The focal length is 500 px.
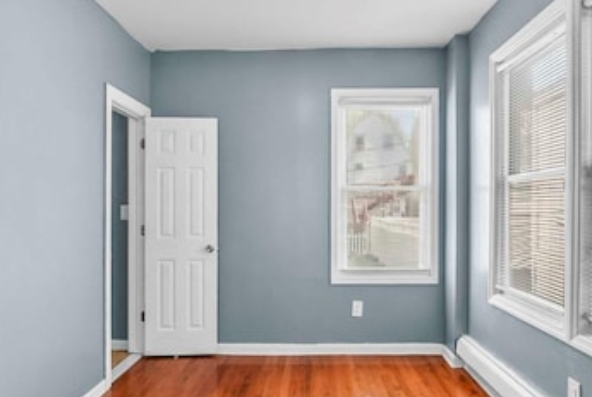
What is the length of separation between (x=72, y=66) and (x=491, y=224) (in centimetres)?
292

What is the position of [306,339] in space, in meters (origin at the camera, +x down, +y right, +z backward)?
(1.23, 0.09, -4.35)

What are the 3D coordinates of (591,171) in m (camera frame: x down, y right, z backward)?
(-0.12, 1.35, -2.30)

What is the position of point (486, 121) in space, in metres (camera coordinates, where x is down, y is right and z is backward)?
(-0.56, 1.38, -3.63)

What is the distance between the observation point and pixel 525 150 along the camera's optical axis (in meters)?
3.11

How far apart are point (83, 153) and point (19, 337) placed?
123cm

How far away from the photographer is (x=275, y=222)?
14.4 ft

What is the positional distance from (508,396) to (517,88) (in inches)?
75.1

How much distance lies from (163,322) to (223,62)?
232 cm

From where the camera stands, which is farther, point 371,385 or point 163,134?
point 163,134

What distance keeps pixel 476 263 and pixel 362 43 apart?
203 cm

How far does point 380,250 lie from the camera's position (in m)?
4.42

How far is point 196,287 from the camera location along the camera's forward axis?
4248mm

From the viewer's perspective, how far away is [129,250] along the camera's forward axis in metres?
4.32

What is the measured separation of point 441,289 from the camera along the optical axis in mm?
4333

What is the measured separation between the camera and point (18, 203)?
97.1 inches

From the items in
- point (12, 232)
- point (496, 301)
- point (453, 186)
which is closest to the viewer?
point (12, 232)

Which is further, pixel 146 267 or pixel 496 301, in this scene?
pixel 146 267

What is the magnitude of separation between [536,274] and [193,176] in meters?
2.72

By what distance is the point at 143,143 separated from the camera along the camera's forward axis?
427cm

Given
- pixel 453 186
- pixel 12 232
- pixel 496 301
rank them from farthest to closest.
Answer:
pixel 453 186
pixel 496 301
pixel 12 232

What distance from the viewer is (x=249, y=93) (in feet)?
14.4
